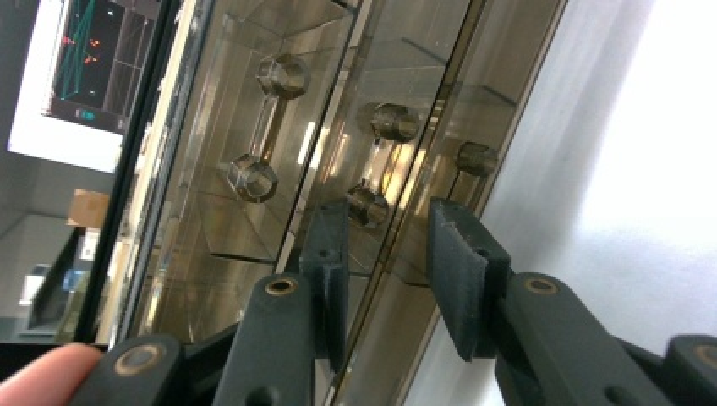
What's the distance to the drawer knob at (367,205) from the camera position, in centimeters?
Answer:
The drawer knob at (367,205) sits about 10.7 cm away.
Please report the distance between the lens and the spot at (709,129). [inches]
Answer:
It's 3.4 in away.
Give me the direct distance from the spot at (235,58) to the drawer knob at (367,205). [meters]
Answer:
That's roughly 0.051 m.
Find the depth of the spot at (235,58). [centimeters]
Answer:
I'd estimate 8.3 cm.
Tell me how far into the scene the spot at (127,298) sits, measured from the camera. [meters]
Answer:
About 0.087 m.
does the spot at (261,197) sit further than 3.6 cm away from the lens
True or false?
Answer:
True.
